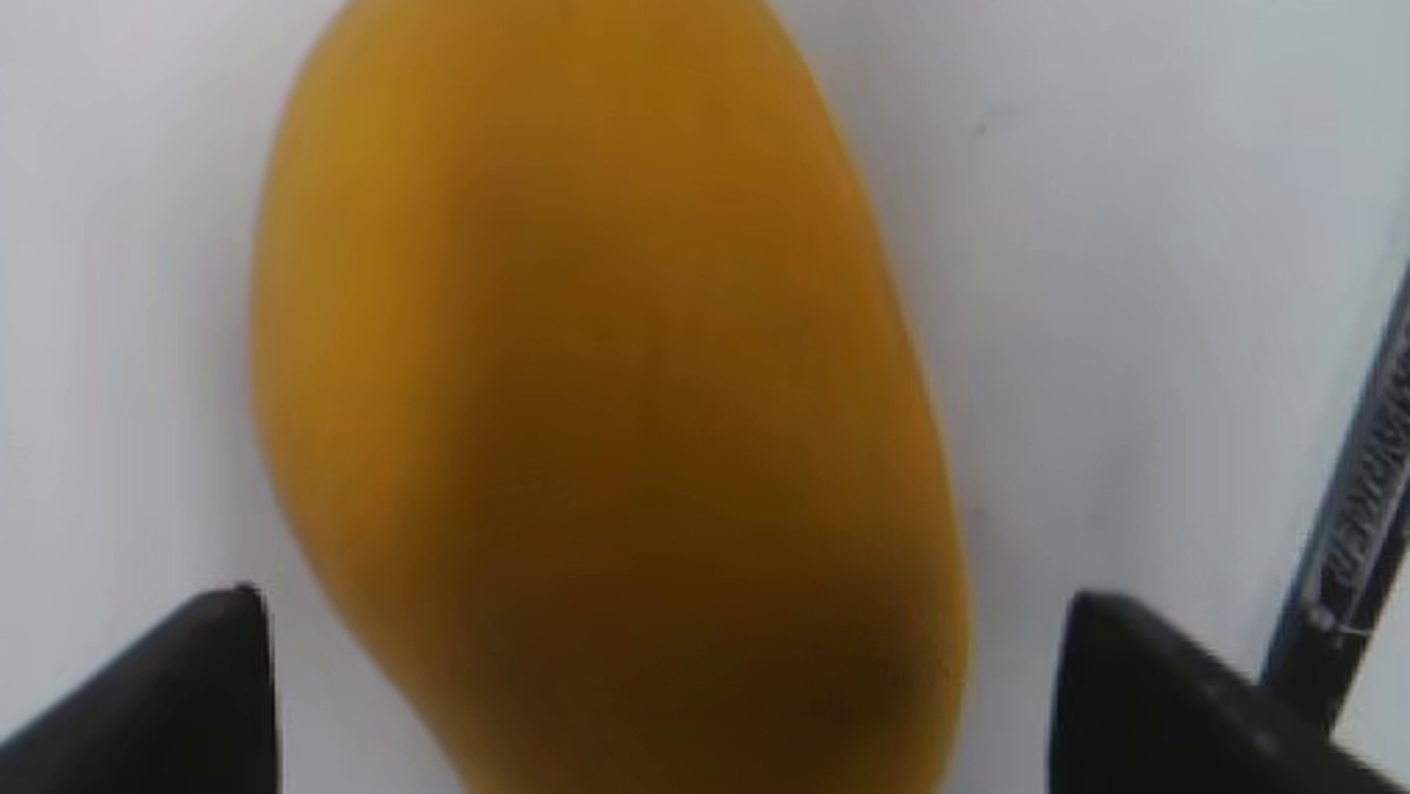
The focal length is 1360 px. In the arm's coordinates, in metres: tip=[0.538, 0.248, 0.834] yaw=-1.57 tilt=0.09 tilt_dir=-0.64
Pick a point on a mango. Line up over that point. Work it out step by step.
Mango: pixel (600, 376)
Where the gripper would land: (658, 695)
Offset right in the image ≈ -0.005 m
Offset up in the image ≈ 0.030 m
Image right, in the arm's axes = (cos(yaw), sin(yaw)) = (cos(-1.57), sin(-1.57)) = (0.001, -1.000)
Image up, in the arm's axes = (-sin(yaw), cos(yaw)) = (1.000, 0.001)
Move = offset right × image right + offset up × image up = -0.005 × (0.001, -1.000) + 0.030 × (1.000, 0.001) = (0.030, 0.005) m
Goal = tip + move = (0.538, 0.248) + (0.030, 0.005) = (0.568, 0.253) m
Distance to move = √(0.030² + 0.005²) = 0.030 m
Lined up before the move (within 0.02 m)? 0.030 ≥ 0.02, so no
